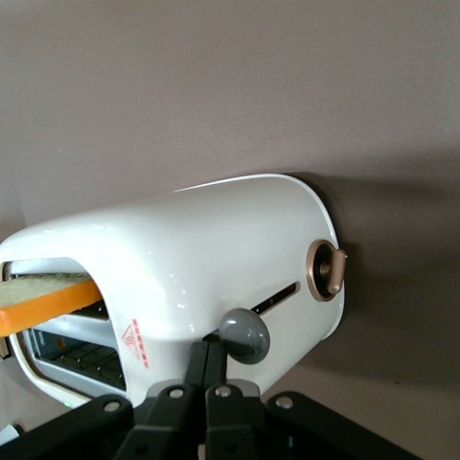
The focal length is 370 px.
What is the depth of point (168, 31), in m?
0.337
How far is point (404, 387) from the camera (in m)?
0.264
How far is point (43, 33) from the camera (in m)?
0.471
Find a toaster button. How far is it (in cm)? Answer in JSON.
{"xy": [245, 334], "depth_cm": 15.3}
